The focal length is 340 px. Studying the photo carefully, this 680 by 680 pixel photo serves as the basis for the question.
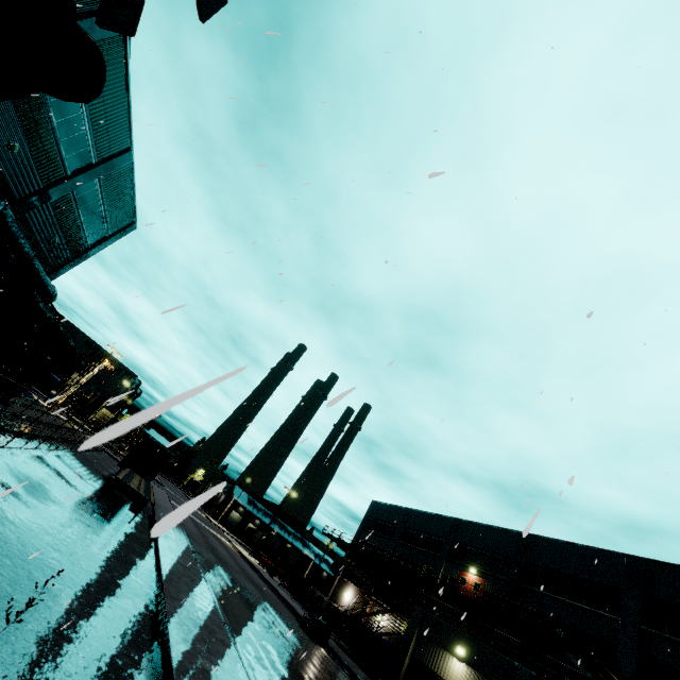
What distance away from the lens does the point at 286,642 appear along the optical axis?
54.4 ft

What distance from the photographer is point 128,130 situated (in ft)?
65.5

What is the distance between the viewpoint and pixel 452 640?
806 inches

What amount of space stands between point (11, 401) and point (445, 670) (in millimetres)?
32764

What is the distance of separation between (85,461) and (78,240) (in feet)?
53.8

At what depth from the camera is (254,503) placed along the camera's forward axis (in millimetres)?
79625

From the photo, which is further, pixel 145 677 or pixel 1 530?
pixel 1 530

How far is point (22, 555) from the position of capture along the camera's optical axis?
301 inches

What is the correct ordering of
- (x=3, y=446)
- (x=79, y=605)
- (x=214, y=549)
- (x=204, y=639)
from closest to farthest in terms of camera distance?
1. (x=79, y=605)
2. (x=204, y=639)
3. (x=3, y=446)
4. (x=214, y=549)

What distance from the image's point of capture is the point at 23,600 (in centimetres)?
623

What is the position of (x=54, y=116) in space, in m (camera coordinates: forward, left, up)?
(15.92, 13.36, 10.47)

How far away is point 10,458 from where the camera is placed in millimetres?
12242

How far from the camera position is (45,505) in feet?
37.8

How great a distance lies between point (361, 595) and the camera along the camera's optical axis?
39.2m

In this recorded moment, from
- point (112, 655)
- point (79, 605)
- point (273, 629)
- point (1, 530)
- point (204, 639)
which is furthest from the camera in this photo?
point (273, 629)

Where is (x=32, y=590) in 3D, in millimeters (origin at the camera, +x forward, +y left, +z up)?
(6707, 6068, -4936)

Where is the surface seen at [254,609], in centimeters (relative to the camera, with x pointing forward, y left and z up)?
(1852, 466, -1467)

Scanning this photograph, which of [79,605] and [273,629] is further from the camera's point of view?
[273,629]

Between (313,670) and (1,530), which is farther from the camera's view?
(313,670)

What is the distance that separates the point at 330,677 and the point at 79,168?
29.8 metres

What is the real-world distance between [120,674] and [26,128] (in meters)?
20.5

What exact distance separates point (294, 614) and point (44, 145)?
34.7 metres

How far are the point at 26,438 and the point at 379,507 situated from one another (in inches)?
1671
